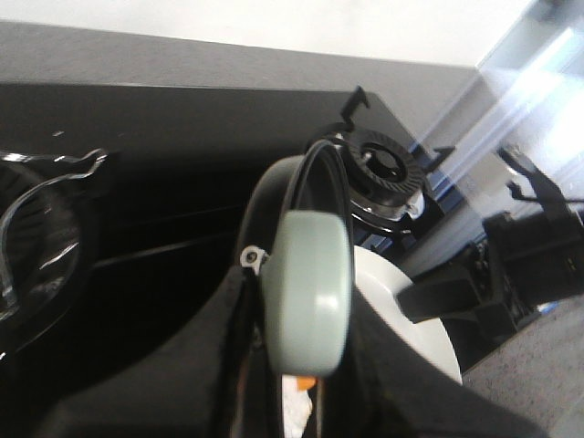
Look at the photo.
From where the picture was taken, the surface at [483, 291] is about 31 centimeters away.
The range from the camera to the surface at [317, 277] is 9 centimeters.
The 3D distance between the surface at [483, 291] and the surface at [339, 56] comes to 59 centimeters.
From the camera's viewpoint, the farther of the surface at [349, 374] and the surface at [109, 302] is the surface at [109, 302].
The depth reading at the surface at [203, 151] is 48 centimeters.
